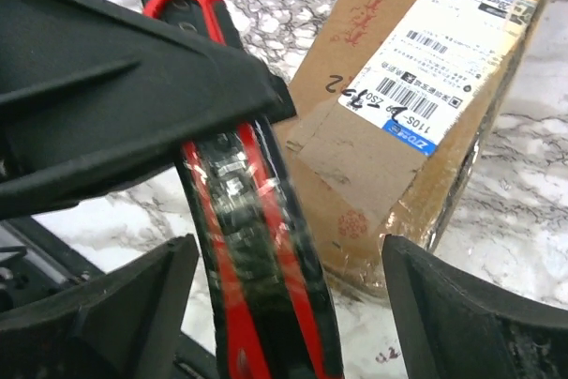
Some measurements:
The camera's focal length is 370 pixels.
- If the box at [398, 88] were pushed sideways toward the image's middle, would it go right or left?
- left
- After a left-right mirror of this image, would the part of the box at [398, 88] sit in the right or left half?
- left
